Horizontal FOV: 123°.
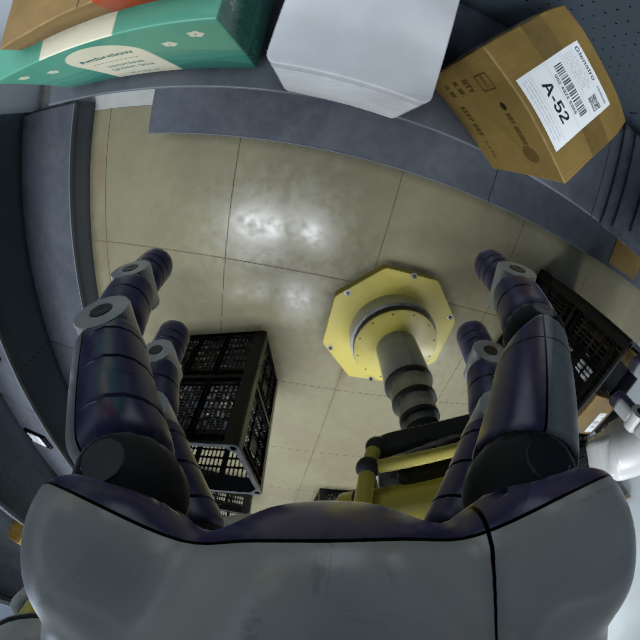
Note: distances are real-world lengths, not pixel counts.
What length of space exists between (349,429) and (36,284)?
193.7 centimetres

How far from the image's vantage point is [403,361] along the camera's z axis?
3.182 ft

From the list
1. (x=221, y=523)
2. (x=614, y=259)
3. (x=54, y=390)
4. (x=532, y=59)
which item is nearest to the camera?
(x=221, y=523)

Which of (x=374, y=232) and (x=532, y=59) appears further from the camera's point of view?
(x=374, y=232)

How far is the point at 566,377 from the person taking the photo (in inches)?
2.60

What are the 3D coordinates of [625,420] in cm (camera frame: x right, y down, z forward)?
(37.3, 12.3, 20.8)

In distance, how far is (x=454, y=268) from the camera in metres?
1.156

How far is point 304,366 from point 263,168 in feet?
2.981

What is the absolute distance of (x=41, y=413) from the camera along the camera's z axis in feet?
3.650

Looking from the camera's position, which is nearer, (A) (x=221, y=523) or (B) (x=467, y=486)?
(B) (x=467, y=486)

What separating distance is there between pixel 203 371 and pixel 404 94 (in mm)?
1100

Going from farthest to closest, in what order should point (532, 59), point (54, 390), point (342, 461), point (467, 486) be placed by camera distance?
point (342, 461), point (54, 390), point (532, 59), point (467, 486)

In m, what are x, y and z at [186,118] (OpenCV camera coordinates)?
(-0.430, -0.649, 0.735)

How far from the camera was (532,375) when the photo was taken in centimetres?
6.9

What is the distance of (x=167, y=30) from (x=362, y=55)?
214mm

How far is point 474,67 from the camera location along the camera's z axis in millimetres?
227

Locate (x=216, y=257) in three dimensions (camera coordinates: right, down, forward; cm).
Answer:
(-42.0, -25.3, 113.7)

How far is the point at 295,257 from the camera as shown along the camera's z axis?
1.142 meters

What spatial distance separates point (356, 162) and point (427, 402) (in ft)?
2.755

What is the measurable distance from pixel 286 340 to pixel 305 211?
58.6 centimetres

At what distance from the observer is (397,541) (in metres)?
0.032

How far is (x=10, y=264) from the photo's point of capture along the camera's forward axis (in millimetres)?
814

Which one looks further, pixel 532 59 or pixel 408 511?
pixel 408 511
